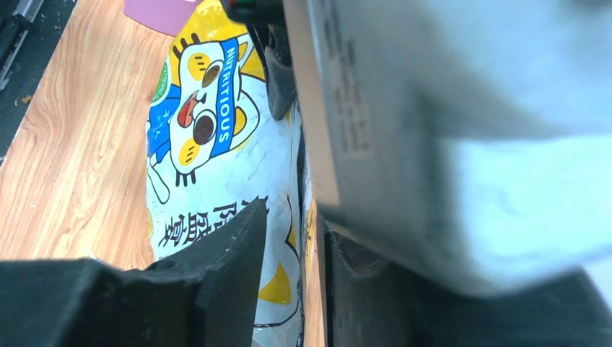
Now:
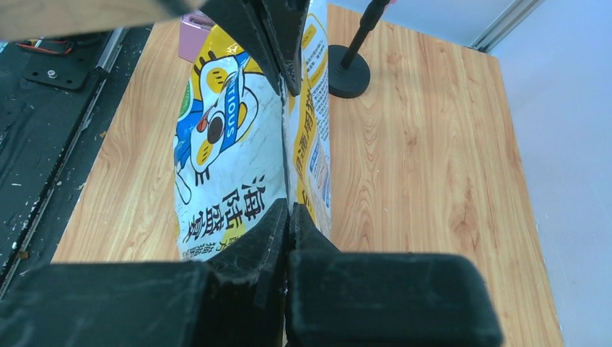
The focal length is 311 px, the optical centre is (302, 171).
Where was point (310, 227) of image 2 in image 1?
on the gripper
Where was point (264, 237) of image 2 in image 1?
on the gripper
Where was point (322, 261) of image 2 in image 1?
on the gripper
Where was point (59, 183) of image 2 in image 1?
out of view
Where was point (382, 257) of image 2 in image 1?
on the gripper
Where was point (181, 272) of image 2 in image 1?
on the gripper
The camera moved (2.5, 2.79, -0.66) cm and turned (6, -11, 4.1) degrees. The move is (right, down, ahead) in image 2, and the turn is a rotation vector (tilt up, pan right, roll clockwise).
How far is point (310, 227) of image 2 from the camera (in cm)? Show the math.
In image 1: it moves with the camera, so can't triangulate
Estimated depth ≈ 11.0 cm
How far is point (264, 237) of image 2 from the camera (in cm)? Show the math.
In image 1: it moves with the camera, so can't triangulate
Estimated depth ≈ 10.0 cm
